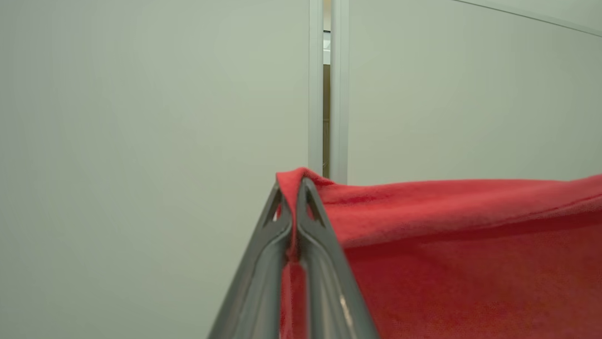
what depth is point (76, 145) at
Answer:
44.8 centimetres.
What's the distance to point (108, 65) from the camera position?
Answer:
46.7 centimetres.
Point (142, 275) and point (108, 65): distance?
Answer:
38.7 centimetres.
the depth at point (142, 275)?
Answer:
46.4 centimetres.
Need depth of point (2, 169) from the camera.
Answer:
41.4 centimetres.
